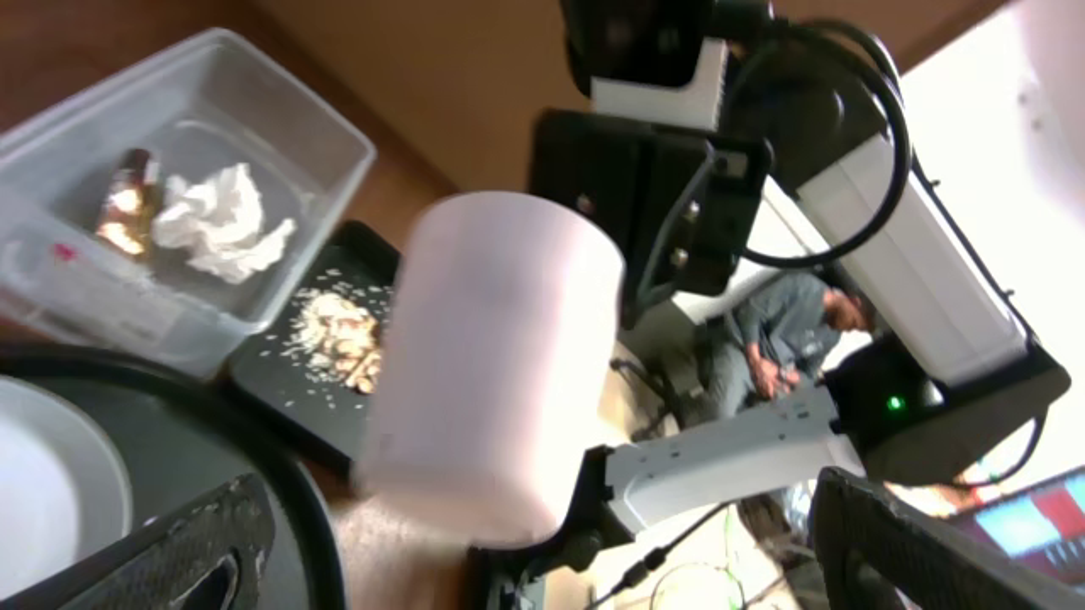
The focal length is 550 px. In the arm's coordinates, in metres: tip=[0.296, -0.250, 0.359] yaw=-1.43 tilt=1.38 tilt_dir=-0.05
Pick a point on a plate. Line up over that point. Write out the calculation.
Plate: pixel (65, 490)
Where the gripper would land: below the image
Error right in the image ≈ -0.061 m
Error up in the image ≈ 0.128 m
Image right, in the arm's axes = (cos(yaw), sin(yaw)) = (cos(-1.43), sin(-1.43)) = (0.140, -0.990)
Image up, in the arm's axes = (-sin(yaw), cos(yaw)) = (0.990, 0.140)
Move = error right × image right + error up × image up = -0.061 × (0.140, -0.990) + 0.128 × (0.990, 0.140) = (0.118, 0.078) m
Target = tip + move = (0.296, -0.250) + (0.118, 0.078) = (0.414, -0.172) m
Distance to move = √(0.118² + 0.078²) = 0.141 m
Lined up already (within 0.02 m)? 0.141 ≥ 0.02, so no
